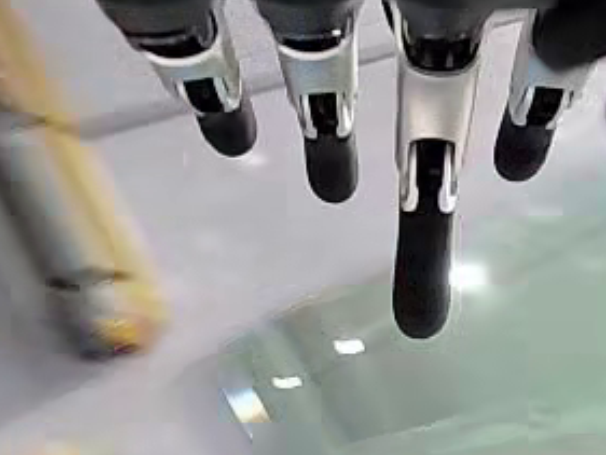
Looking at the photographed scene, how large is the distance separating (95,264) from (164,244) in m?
0.129

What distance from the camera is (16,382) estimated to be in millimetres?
499

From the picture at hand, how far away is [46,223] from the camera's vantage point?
1.466 ft

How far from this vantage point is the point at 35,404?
0.499m

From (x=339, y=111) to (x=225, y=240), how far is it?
0.442m

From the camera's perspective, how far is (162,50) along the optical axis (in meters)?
0.136

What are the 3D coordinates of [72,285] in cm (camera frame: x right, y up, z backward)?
(-14.0, -3.8, -44.3)

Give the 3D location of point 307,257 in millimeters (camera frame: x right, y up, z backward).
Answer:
(5, -28, -612)

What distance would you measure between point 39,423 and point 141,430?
6.7cm

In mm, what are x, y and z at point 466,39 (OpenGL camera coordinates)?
(27, 31, -112)

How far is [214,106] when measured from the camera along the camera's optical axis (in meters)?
0.157

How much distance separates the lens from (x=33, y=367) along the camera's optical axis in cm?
50.6

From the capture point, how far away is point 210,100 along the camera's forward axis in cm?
15.3

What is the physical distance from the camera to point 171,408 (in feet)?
1.735

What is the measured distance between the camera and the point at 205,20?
0.395 ft
